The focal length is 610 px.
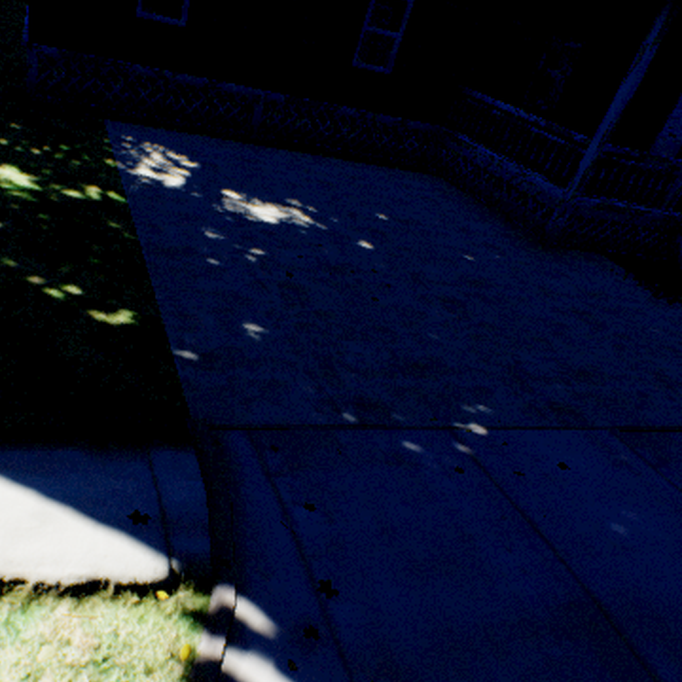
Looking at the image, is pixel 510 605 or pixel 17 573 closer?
pixel 17 573

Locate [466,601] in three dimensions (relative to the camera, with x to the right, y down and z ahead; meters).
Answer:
(0.84, 1.80, 4.26)

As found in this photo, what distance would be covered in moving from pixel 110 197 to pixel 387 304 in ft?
14.5

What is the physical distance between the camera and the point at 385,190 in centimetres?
1380

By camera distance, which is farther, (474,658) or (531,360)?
(531,360)

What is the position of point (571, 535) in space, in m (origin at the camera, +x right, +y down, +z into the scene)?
(1.84, 1.61, 5.28)

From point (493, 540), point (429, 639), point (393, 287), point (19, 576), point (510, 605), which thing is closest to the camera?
point (19, 576)

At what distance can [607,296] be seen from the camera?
11583 mm

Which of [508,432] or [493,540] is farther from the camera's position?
[508,432]

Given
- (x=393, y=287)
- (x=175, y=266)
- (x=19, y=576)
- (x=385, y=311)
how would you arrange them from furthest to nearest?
(x=393, y=287)
(x=385, y=311)
(x=175, y=266)
(x=19, y=576)

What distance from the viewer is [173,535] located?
381 cm

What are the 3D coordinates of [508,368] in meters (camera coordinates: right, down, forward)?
(1.98, 0.36, 7.84)

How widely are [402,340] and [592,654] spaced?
410 cm

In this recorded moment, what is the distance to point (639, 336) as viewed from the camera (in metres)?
10.2

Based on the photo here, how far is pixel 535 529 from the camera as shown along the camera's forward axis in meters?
5.19

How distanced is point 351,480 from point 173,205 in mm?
6053

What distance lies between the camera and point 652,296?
12380 mm

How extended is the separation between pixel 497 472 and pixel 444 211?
8.81 m

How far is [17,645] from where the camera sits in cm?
286

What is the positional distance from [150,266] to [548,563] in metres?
5.32

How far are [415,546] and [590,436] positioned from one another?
10.6ft

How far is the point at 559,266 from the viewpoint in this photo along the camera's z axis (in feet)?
40.7

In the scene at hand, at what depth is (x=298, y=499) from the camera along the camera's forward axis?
457cm
